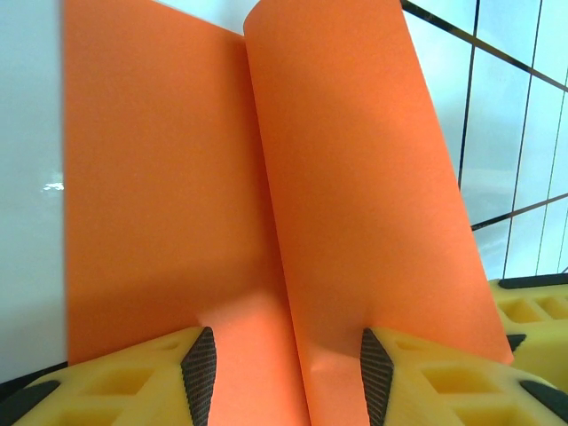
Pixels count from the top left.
Compare the depth of the surface at (126, 43) and the surface at (329, 410). Which is farther?
It's the surface at (329, 410).
For the surface at (38, 46) and the surface at (333, 122), whose distance to the camera is larger?
The surface at (333, 122) is the farther one.
Distance of the surface at (404, 73) from the lens? Measure in m. No need to be exact.
Somewhere near 0.09 m.
Measure the surface at (329, 410) to the surface at (333, 122), straight line. Measure in m. No need to be exact.
roughly 0.08 m
is the surface at (224, 92) further away than 0.06 m from cam
yes
Let me know the depth of the surface at (280, 186). Measure in m. No need to be exact.
The depth is 0.09 m.
